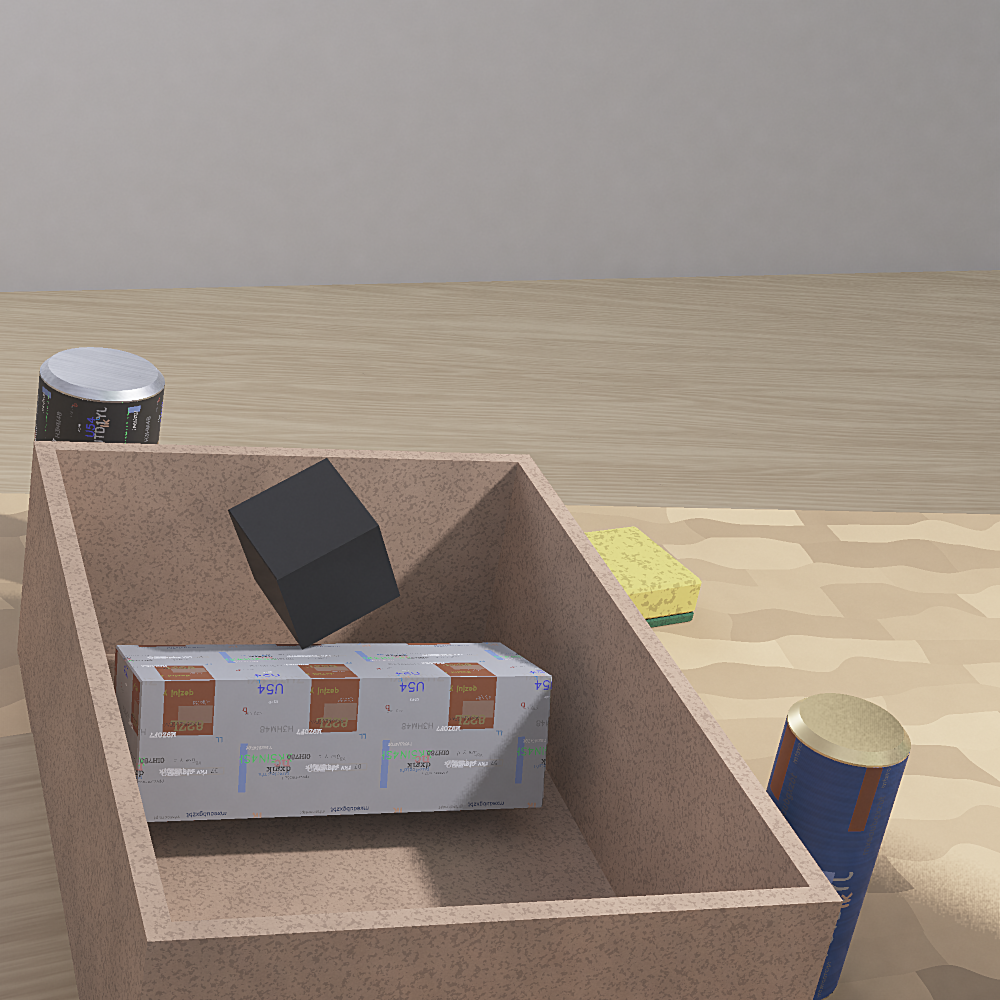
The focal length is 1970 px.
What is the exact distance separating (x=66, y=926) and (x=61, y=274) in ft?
8.433

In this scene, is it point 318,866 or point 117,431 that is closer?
point 318,866

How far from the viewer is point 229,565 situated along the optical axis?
1021 millimetres

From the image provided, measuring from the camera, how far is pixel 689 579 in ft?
3.811

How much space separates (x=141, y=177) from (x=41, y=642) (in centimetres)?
244.9

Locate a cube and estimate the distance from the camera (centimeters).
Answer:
[315, 552], 90.4 centimeters

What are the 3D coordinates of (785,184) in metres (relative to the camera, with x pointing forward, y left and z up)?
(3.955, -0.573, 0.633)

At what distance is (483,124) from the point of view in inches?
139.52

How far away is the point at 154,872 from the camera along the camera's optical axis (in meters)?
0.681

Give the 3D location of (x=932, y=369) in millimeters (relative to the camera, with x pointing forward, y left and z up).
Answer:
(3698, -811, 245)

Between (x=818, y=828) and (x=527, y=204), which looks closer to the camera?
(x=818, y=828)

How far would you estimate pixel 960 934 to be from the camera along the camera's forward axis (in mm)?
938

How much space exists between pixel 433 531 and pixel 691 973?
0.371m

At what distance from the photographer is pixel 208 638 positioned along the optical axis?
1.038m

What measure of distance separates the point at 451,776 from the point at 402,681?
0.172 feet

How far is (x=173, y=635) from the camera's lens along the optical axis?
103.1 centimetres

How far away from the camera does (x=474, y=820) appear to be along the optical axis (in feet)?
3.108

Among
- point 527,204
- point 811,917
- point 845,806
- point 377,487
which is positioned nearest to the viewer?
point 811,917
